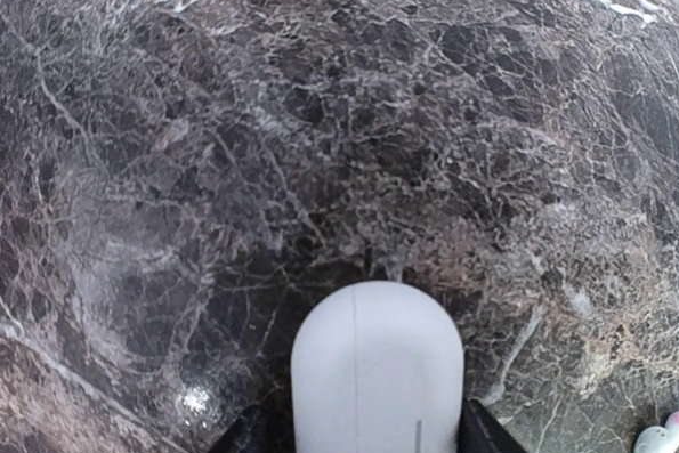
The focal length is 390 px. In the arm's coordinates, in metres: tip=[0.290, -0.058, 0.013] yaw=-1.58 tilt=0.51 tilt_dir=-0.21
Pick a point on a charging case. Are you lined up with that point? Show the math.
Charging case: at (379, 353)
Going straight down, the gripper lands at: (365, 422)
Gap right in the image ≈ 0.002 m
Gap up in the image ≈ 0.024 m
Image right, in the arm's axes = (cos(yaw), sin(yaw)) = (cos(-1.58), sin(-1.58)) = (-0.009, -1.000)
Image up, in the arm's axes = (-sin(yaw), cos(yaw)) = (1.000, -0.009)
Move = gap right × image right + gap up × image up = 0.002 × (-0.009, -1.000) + 0.024 × (1.000, -0.009) = (0.024, -0.002) m
Goal = tip + move = (0.290, -0.058) + (0.024, -0.002) = (0.314, -0.060) m
Distance to move = √(0.024² + (-0.002)²) = 0.024 m
Lined up (within 0.02 m)? 0.024 ≥ 0.02, so no
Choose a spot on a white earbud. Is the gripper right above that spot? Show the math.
White earbud: at (655, 447)
Going straight down, the gripper lands at: (365, 422)
Gap right in the image ≈ 0.101 m
Gap up in the image ≈ -0.029 m
Image right, in the arm's axes = (cos(yaw), sin(yaw)) = (cos(-1.58), sin(-1.58)) = (-0.009, -1.000)
Image up, in the arm's axes = (-sin(yaw), cos(yaw)) = (1.000, -0.009)
Move = gap right × image right + gap up × image up = 0.101 × (-0.009, -1.000) + (-0.029) × (1.000, -0.009) = (-0.030, -0.101) m
Goal = tip + move = (0.290, -0.058) + (-0.030, -0.101) = (0.260, -0.159) m
Distance to move = √((-0.030)² + (-0.101)²) = 0.105 m
Lined up (within 0.02 m)? 0.105 ≥ 0.02, so no
